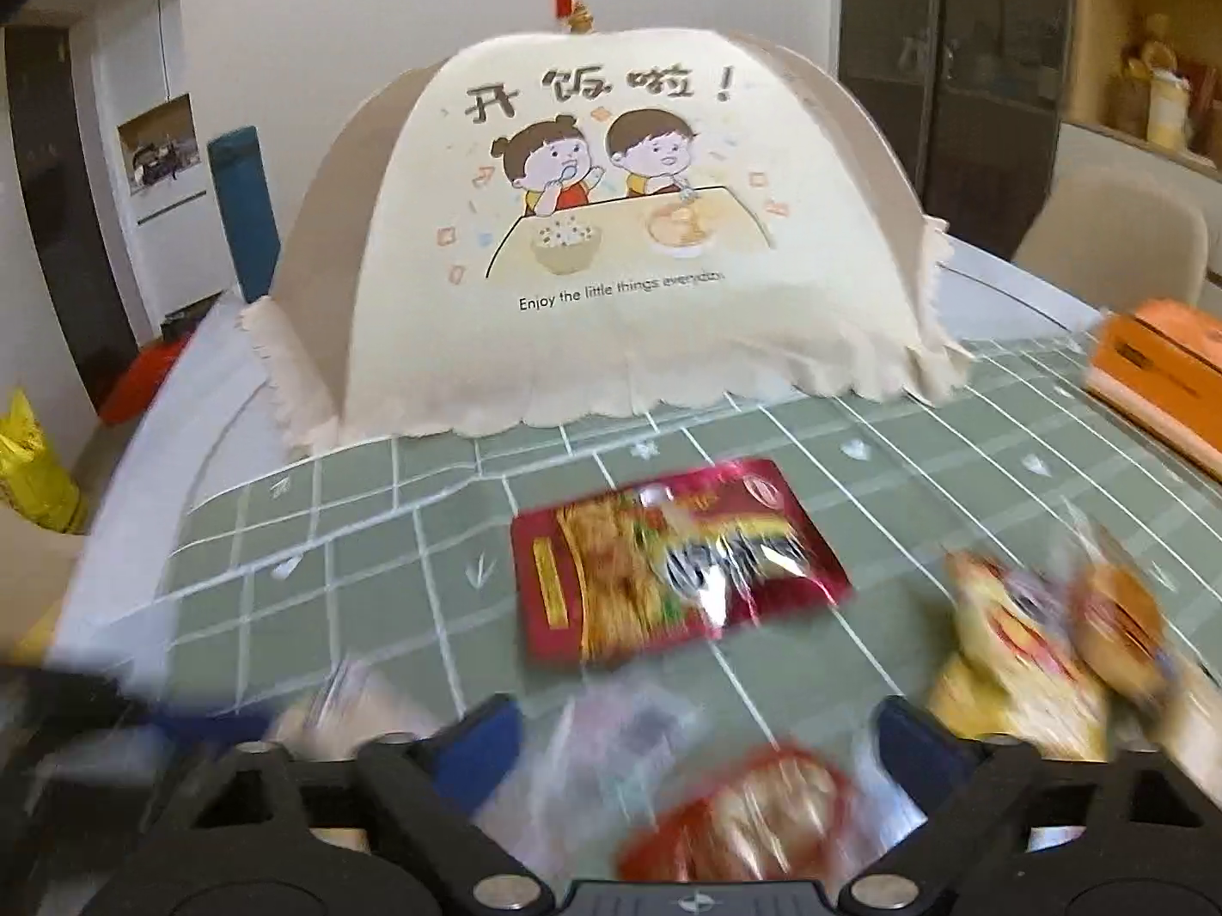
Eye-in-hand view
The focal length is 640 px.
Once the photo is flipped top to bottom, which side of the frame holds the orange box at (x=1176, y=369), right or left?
right

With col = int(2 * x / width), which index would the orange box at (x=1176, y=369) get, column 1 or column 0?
column 1

